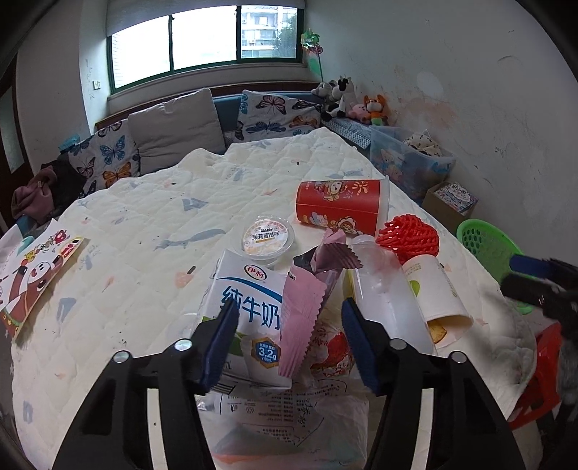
which one is more distant point <285, 318> or point <215, 324>
Tell me briefly.

That's point <285, 318>.

Which is farther from the spot the photo was taken from, point <242, 145> or point <110, 336>? Tell me briefly.

I think point <242, 145>.

Tell me how far into the scene point <284, 248> sits, measured from the camera. Tell me briefly.

Roughly 23.3 centimetres from the viewpoint.

Which sits further from the lens, point <107, 171> or point <318, 212>? Tell me briefly.

Farther: point <107, 171>

Quick check: how far is point <318, 212> from point <284, 248>? Tell me briefly.

approx 7.3 centimetres

